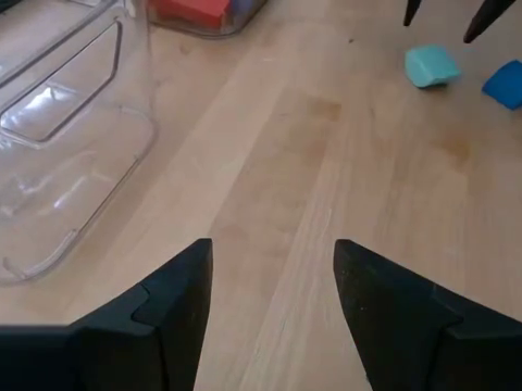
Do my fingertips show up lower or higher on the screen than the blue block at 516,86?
lower

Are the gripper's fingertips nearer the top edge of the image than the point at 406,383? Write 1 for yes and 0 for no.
1

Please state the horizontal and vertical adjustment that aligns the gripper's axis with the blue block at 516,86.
right: 19.9 cm; up: 4.6 cm

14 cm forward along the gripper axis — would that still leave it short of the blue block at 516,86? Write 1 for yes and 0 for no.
1

